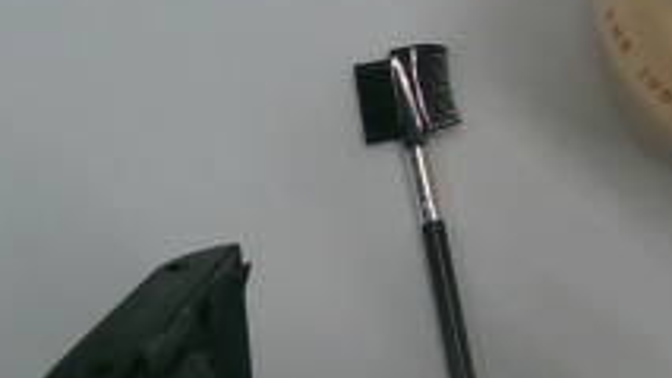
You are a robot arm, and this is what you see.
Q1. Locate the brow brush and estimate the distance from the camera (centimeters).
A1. (446, 307), 16.3 centimeters

